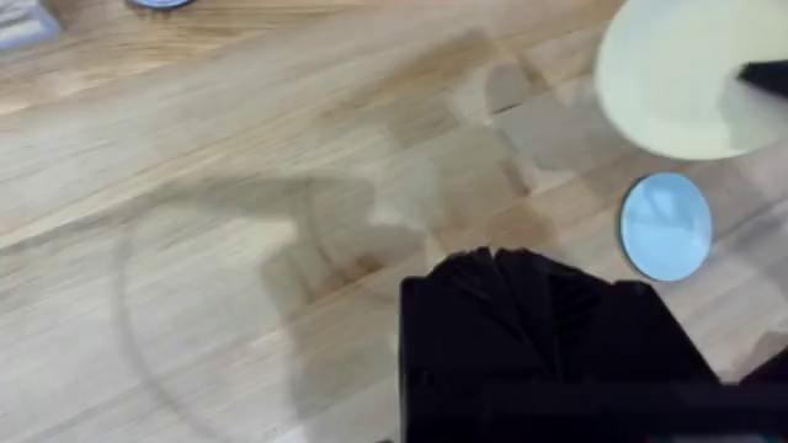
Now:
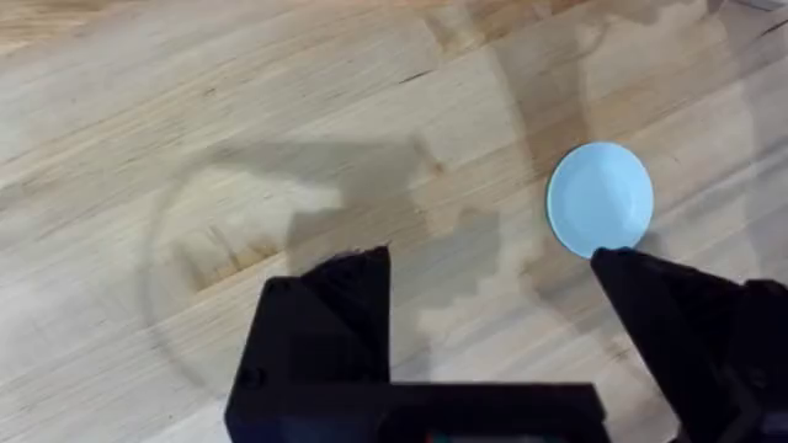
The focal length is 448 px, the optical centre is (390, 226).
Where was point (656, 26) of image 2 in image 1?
hidden
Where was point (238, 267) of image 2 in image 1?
[345, 281]
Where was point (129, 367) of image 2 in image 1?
[240, 378]
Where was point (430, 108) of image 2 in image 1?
[519, 137]
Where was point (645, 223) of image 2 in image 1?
[706, 248]
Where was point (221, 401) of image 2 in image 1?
[325, 414]
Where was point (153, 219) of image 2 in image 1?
[270, 232]
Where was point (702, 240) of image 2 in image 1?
[752, 265]
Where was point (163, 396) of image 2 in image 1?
[271, 409]
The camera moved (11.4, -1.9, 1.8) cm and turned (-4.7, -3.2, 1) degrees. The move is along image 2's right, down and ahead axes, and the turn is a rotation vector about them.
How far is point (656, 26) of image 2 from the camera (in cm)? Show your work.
Same point in image 1: hidden, so can't triangulate
Depth by eye ≈ 44.9 cm
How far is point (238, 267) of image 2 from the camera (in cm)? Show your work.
Same point in image 1: (345, 281)
Lens distortion: small
Without the rotation = (345, 281) rotated by (4.7, 3.2, -1) degrees = (371, 244)
Disparity in x = 371 - 238 = 133 px
Pixels from centre = 371 - 390 = -19 px
Depth = (focal length * move right - pixels from centre * move ahead) / disparity = (448 * 11.4 - (-19) * 1.8) / 133 = (5107.2 - (-34.2)) / 133 = 5141.4 / 133 = 38.7 cm
